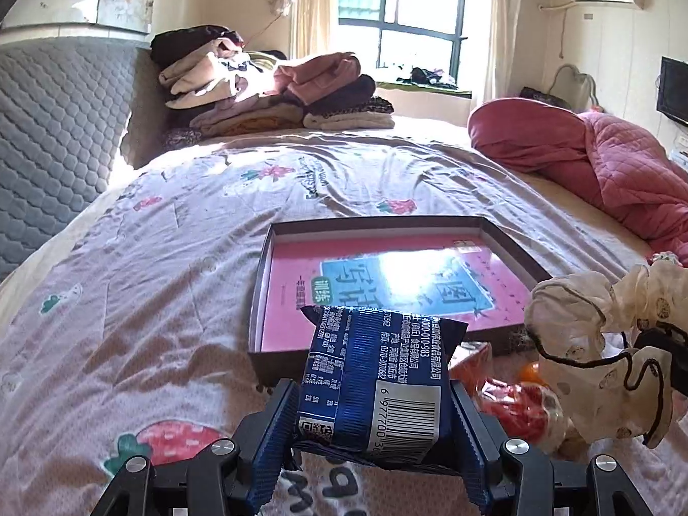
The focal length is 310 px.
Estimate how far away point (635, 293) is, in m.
0.095
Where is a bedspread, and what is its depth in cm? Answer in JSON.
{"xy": [123, 356], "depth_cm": 22.3}
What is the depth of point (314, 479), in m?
0.168
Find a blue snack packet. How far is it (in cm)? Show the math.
Pixel: (376, 392)
Edges: (302, 380), (450, 396)
Size in the image = sqrt((450 - 302)^2 + (396 - 380)^2) = 149 px
Real size: about 4.8 cm
Distance = focal length * real size / size in the image = 310 * 4.8 / 149 = 10.0 cm
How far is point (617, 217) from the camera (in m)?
0.620
